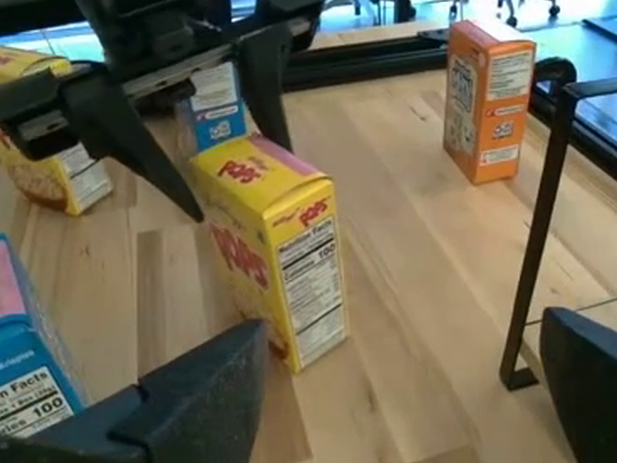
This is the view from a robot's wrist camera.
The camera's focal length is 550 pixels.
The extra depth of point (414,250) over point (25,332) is twenty centimetres.
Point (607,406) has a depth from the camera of eight centimetres.
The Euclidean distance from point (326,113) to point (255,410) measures fifty-three centimetres.
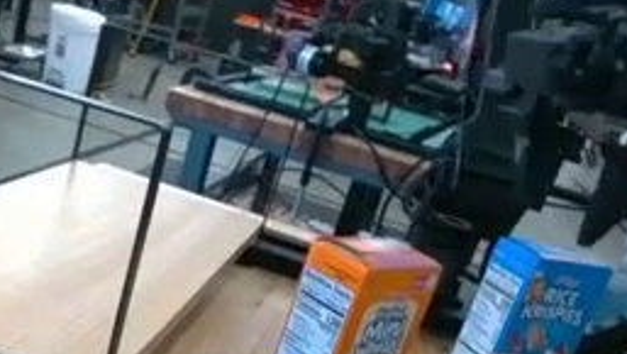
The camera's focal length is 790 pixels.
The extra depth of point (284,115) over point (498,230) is one hundred ten centimetres.
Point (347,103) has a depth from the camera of one hundred ninety-two centimetres.
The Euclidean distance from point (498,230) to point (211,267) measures twenty-eight centimetres.
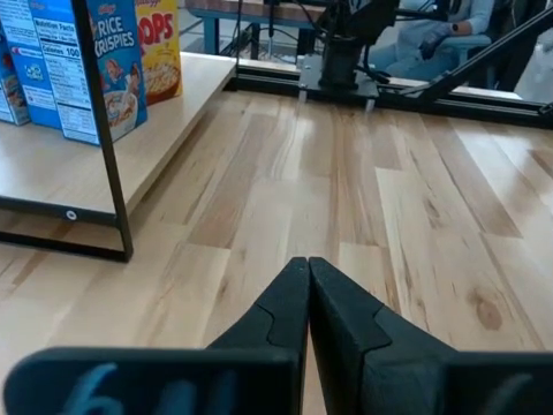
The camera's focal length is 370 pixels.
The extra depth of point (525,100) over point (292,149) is seventeen centimetres.
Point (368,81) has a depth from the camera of sixty centimetres.
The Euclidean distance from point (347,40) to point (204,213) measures thirty-seven centimetres.
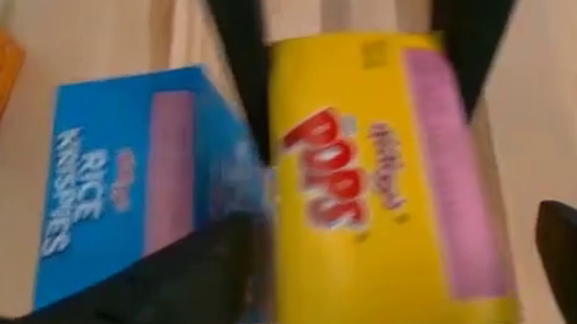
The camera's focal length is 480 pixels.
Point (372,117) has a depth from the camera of ten centimetres.
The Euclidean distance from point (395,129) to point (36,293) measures ten centimetres.
